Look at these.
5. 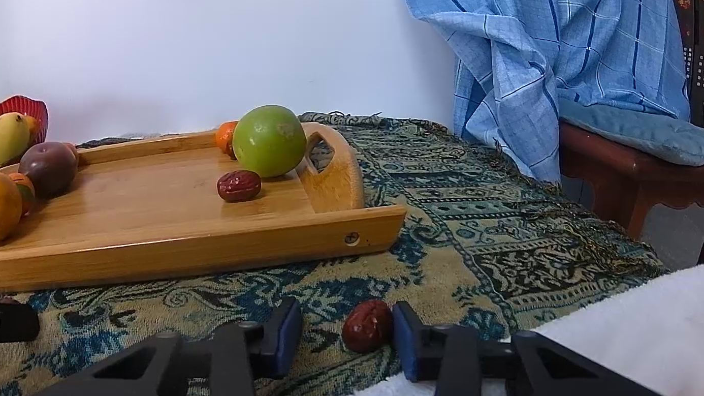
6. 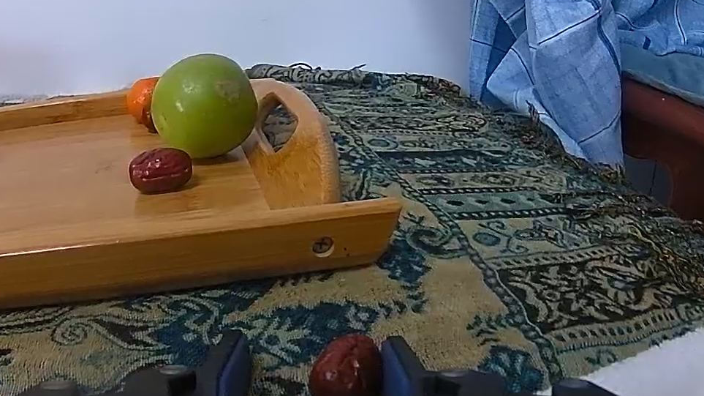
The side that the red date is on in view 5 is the left.
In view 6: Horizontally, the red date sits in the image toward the left.
